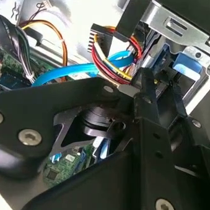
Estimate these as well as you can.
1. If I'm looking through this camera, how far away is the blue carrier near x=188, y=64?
approximately 135 mm
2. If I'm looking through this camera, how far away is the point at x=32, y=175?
approximately 71 mm
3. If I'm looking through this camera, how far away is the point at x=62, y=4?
approximately 291 mm
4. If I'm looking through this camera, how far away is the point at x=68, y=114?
approximately 92 mm
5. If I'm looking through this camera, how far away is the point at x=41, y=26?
approximately 302 mm
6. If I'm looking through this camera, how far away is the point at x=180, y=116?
approximately 124 mm
